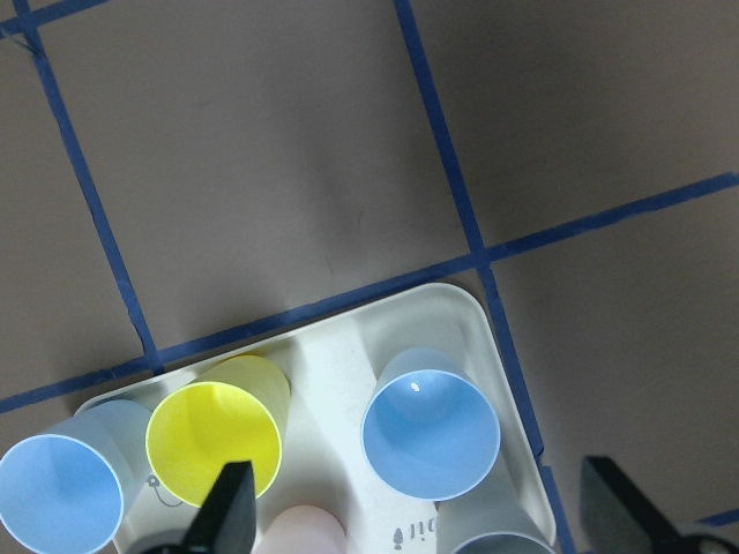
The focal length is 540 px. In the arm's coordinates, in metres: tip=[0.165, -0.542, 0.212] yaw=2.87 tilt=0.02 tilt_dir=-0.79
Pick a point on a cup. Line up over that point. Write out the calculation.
Cup: at (73, 478)
Spot straight below the gripper: (398, 329)
Error right in the image ≈ -0.196 m
Error up in the image ≈ -0.072 m
Image right, in the arm's axes = (cos(yaw), sin(yaw)) = (cos(2.87), sin(2.87)) = (-0.963, 0.268)
Image up, in the arm's axes = (-sin(yaw), cos(yaw)) = (-0.268, -0.963)
Move = error right × image right + error up × image up = -0.196 × (-0.963, 0.268) + (-0.072) × (-0.268, -0.963) = (0.208, 0.017) m
Goal = tip + move = (0.165, -0.542) + (0.208, 0.017) = (0.373, -0.525) m
Length of the move = √(0.208² + 0.017²) = 0.209 m
Lined up before the move (within 0.02 m)? 0.209 ≥ 0.02, so no
